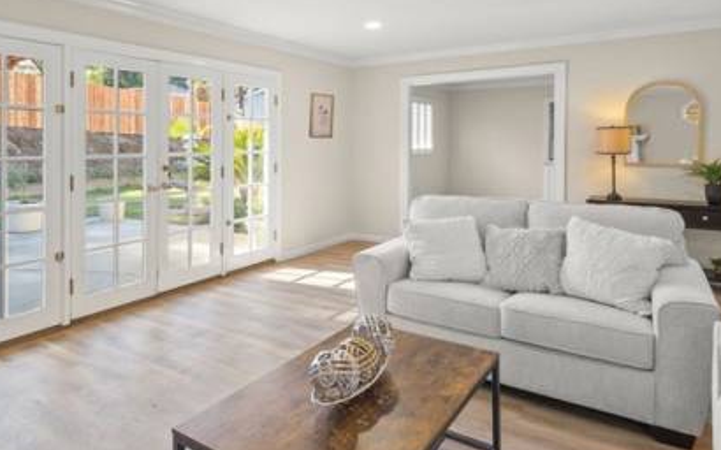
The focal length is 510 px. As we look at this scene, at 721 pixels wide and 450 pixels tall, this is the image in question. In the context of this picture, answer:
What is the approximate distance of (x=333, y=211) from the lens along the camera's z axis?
627 cm

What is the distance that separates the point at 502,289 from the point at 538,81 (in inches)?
219

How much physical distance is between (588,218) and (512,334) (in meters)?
0.88

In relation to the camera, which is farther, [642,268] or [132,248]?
[132,248]

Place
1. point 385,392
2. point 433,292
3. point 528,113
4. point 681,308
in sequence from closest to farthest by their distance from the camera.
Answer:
point 385,392 < point 681,308 < point 433,292 < point 528,113

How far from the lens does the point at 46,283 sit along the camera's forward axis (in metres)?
3.18

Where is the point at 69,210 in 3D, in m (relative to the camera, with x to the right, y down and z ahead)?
(-1.99, -0.11, 3.24)

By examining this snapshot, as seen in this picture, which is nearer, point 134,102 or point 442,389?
point 442,389

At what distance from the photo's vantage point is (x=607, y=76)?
5.04m

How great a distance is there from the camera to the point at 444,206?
3.40m

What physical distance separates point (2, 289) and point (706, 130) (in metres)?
5.62

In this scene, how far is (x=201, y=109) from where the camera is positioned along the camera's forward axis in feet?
13.8

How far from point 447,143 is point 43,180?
6.70 m

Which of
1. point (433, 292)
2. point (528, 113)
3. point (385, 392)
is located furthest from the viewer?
point (528, 113)

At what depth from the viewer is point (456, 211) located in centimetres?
338

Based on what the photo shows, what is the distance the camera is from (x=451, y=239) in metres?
3.12

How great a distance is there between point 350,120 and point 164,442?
4805mm

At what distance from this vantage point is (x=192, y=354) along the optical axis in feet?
10.1

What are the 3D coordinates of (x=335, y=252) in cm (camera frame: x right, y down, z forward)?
(-35, 26, 594)

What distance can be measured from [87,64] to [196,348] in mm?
2053

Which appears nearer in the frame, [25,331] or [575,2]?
[25,331]

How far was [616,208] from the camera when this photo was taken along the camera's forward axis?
316cm

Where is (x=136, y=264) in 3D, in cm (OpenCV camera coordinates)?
(-177, 29, 386)
